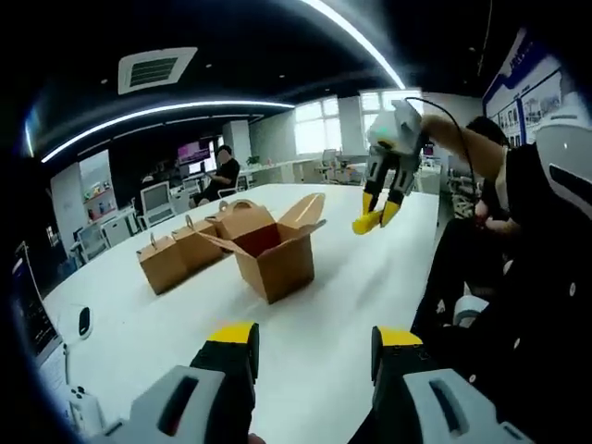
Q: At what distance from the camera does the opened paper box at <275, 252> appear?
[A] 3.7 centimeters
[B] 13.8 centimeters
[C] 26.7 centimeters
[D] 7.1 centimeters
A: [C]
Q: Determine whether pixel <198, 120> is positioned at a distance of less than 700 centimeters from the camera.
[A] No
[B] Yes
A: [B]
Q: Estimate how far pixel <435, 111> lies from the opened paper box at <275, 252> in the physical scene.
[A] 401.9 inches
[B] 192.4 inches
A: [B]
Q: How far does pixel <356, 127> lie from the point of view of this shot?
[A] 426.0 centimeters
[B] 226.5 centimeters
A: [A]
